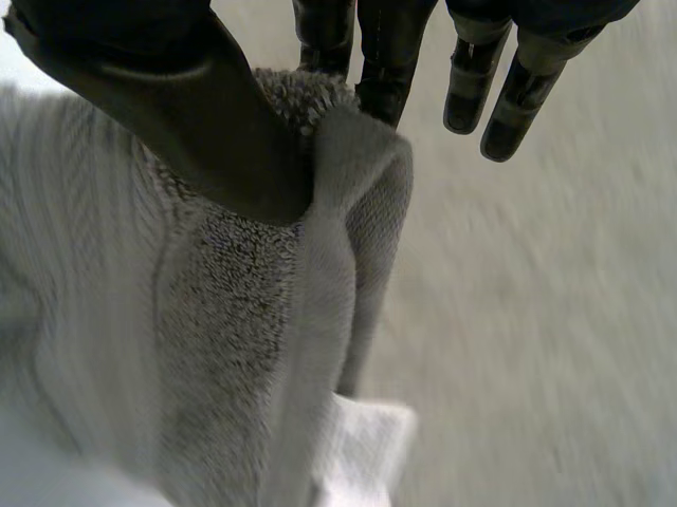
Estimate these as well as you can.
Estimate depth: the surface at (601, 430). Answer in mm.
453
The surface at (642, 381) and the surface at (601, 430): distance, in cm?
6.9
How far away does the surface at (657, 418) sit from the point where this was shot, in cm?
43.6
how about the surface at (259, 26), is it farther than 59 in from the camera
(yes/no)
no
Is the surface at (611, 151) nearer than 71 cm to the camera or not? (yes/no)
yes
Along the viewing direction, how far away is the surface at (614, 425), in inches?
17.7
